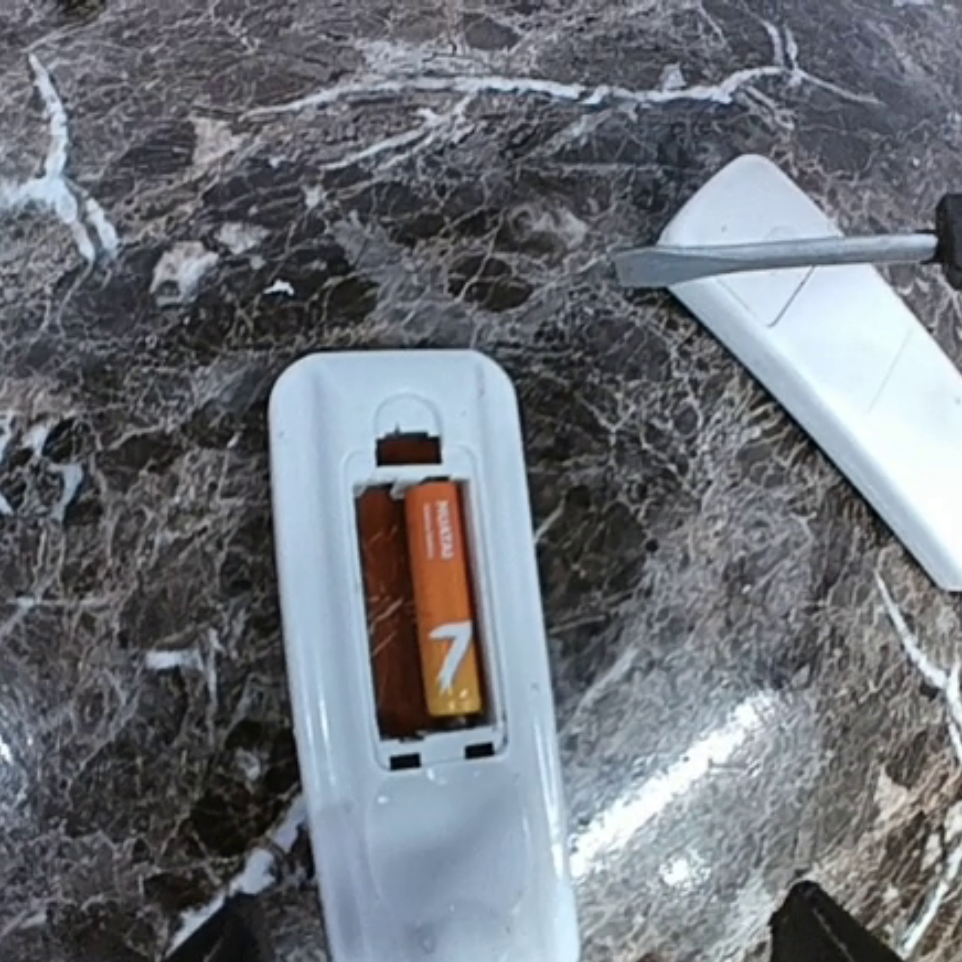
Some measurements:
Should a stitched panorama frame go on the right or left edge to reveal more space on the side of the gripper opposite the white remote at x=832, y=343?
Answer: Left
If a strip of tape covers one side edge of the picture far enough to hide the white remote at x=832, y=343 but not the orange battery at x=431, y=501, which edge is it on: right or left?
Answer: Right
Were the photo printed and hung upside down on a wall, which of the white remote at x=832, y=343 or the orange battery at x=431, y=501 would be seen nearer the ceiling?
Answer: The orange battery
